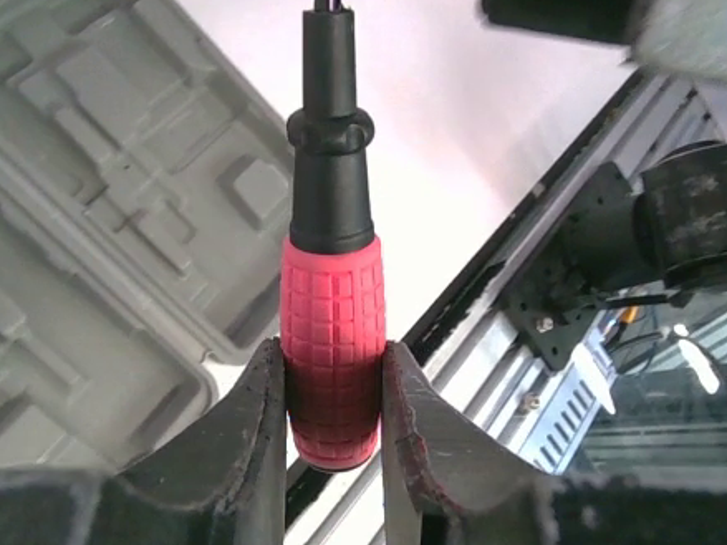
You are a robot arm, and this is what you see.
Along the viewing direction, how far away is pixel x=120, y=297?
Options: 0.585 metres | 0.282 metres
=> 0.282 metres
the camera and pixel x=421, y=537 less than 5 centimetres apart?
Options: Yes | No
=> No
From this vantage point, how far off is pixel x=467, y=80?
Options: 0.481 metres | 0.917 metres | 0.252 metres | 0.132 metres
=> 0.481 metres
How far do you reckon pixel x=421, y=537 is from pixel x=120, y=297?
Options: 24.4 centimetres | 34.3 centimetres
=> 24.4 centimetres
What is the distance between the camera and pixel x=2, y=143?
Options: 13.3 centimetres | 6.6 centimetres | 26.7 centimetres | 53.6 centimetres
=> 26.7 centimetres
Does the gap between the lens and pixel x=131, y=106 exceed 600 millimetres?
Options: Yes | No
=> No
